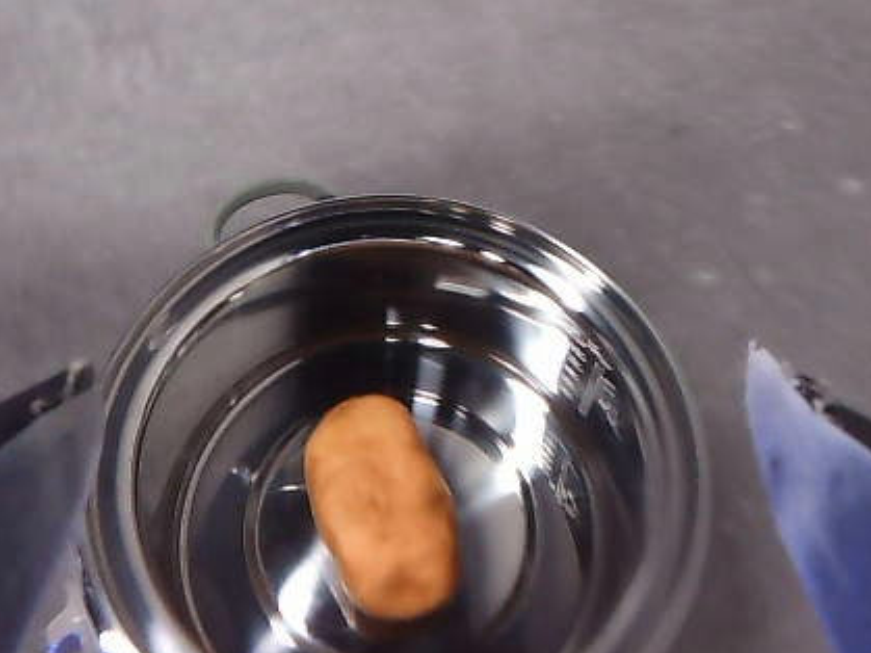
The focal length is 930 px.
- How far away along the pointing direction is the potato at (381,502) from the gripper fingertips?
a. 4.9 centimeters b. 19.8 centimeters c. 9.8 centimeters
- b
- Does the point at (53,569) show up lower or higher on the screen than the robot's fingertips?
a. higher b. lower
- b
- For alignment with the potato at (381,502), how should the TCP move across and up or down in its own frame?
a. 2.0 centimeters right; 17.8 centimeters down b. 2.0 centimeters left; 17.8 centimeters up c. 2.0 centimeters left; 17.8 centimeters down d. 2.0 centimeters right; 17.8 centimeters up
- c
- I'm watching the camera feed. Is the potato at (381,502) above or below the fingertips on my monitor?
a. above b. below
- b
